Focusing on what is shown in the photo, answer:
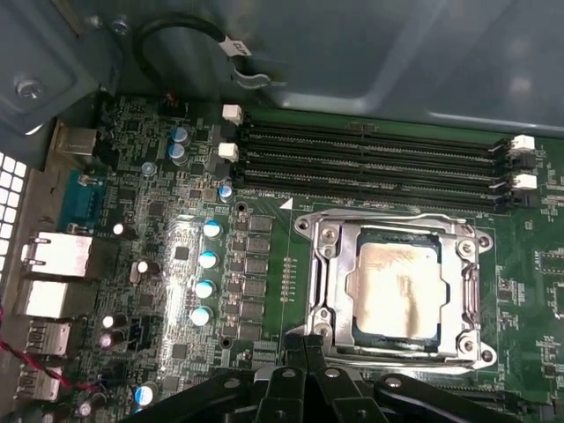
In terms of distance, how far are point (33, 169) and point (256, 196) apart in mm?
97

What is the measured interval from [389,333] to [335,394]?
7.1 cm

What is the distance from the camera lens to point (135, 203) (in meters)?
0.176

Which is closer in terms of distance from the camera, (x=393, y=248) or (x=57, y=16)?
(x=57, y=16)

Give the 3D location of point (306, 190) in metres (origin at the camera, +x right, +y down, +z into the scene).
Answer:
(0.013, -0.013, 0.180)

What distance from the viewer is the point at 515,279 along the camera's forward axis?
6.96 inches

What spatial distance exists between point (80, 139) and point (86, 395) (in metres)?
0.114

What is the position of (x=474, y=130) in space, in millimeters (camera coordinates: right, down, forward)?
(106, -46, 189)

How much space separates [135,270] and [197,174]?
56 millimetres

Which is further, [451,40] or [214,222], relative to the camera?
[214,222]

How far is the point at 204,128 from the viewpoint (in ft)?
0.611

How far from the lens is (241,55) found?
0.154 meters

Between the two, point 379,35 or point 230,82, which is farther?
point 230,82

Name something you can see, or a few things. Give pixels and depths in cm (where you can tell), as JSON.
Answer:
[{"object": "black cable", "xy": [182, 20]}, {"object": "cpu cover", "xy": [335, 273], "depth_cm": 16.8}]

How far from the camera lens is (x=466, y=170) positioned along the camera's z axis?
0.184 meters

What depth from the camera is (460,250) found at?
0.563ft

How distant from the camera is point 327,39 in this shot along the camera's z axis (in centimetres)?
14.2

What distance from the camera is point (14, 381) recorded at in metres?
0.141
